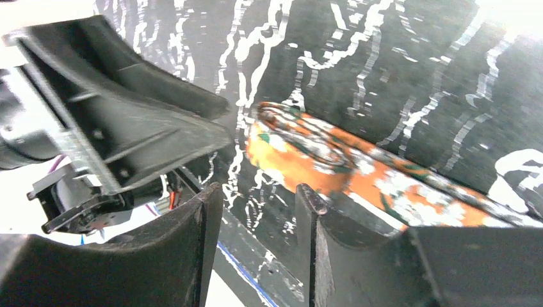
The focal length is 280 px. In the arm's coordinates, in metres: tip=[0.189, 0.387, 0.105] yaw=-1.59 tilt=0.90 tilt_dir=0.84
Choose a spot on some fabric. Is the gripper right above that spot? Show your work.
Fabric: pixel (304, 151)
Spot straight below the gripper: (312, 163)
Offset right in the picture ~ -0.008 m
Offset up in the picture ~ 0.006 m
Picture right, in the arm's axes = (cos(yaw), sin(yaw)) = (cos(-1.59), sin(-1.59)) = (-0.019, -1.000)
Picture up, in the arm's axes = (-sin(yaw), cos(yaw)) = (1.000, -0.019)
Move = offset right * picture right + offset up * picture up = -0.008 * (-0.019, -1.000) + 0.006 * (1.000, -0.019) = (0.006, 0.008) m
New position = tip + move = (0.189, 0.387) + (0.006, 0.008) = (0.195, 0.395) m
Length of the move = sqrt(0.006**2 + 0.008**2) = 0.010 m
Lined up (within 0.02 m)? 0.010 < 0.02, so yes
